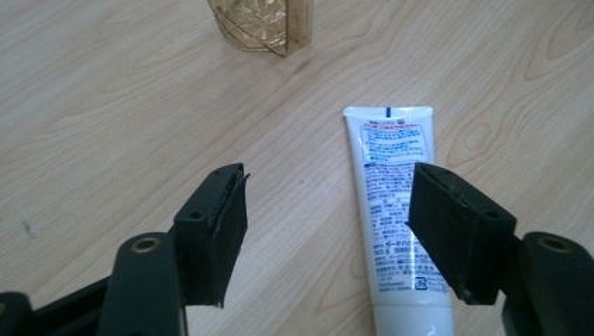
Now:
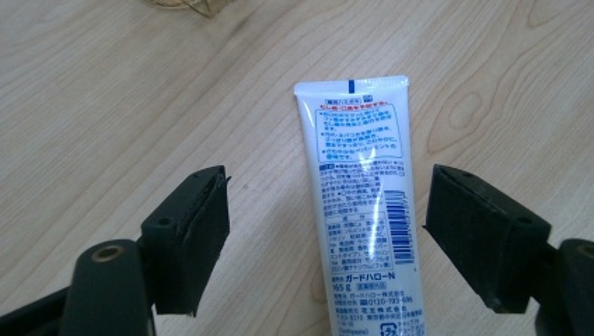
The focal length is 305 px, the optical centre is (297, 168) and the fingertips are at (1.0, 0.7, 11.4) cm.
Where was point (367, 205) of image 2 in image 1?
[402, 192]
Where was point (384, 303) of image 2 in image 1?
[416, 262]
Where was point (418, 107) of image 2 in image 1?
[440, 131]
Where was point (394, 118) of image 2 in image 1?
[422, 135]
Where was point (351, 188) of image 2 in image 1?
[390, 180]
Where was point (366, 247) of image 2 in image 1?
[401, 221]
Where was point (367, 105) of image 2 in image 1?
[400, 126]
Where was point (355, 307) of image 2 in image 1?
[393, 265]
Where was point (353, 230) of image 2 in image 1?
[391, 209]
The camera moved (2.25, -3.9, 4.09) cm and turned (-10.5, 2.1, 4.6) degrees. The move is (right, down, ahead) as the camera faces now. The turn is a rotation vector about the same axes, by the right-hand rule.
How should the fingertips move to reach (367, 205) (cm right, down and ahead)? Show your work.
Match in image 1: (402, 192)
Lens distortion: small
Corrected for the turn = (402, 192) rotated by (10.5, -2.1, -4.6) degrees = (389, 128)
Parallax in y = 128 - 205 = -77 px
Pixels from centre = 128 - 168 = -40 px
Depth = (focal length · move down - pixels from centre · move ahead) / parallax = (305 · (-3.9) - (-40) · 4.09) / (-77) = (-1189.5 - (-163.6)) / (-77) = -1025.9 / (-77) = 13.3 cm
Right of the camera = (x - centre x) · depth / focal length = (367 - 297) · 13.3 / 305 = 3.1 cm
Down from the camera = (y - centre y) · depth / focal length = (205 - 168) · 13.3 / 305 = 1.6 cm
From the fingertips = (right, down, depth) - fingertips = (3.1, 1.6, 13.3) - (1.0, 0.7, 11.4) = (2.1, 0.9, 1.9) cm
Would the fingertips close on that exact spot? no
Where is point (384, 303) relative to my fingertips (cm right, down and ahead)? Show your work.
Match in image 1: (416, 262)
Lens distortion: small
Corrected for the turn = (416, 262) rotated by (10.5, -2.1, -4.6) degrees = (404, 194)
Parallax in y = 194 - 303 = -109 px
Pixels from centre = 194 - 168 = 26 px
Depth = (focal length · move down - pixels from centre · move ahead) / parallax = (305 · (-3.9) - 26 · 4.09) / (-109) = (-1189.5 - 106.34) / (-109) = -1295.84 / (-109) = 11.9 cm
Right of the camera = (x - centre x) · depth / focal length = (384 - 297) · 11.9 / 305 = 3.4 cm
Down from the camera = (y - centre y) · depth / focal length = (303 - 168) · 11.9 / 305 = 5.3 cm
From the fingertips = (right, down, depth) - fingertips = (3.4, 5.3, 11.9) - (1.0, 0.7, 11.4) = (2.4, 4.6, 0.5) cm
Would the fingertips close on that exact spot? no
